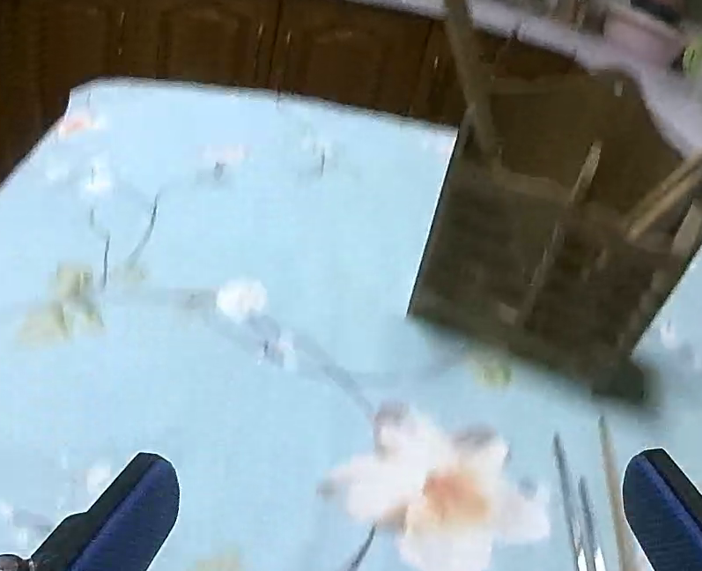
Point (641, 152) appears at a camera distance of 11.6 inches.
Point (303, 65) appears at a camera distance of 48.9 inches.
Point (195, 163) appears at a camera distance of 17.8 inches.
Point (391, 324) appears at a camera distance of 13.5 inches.
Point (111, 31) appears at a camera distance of 45.7 inches.
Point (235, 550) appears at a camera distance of 8.3 inches.
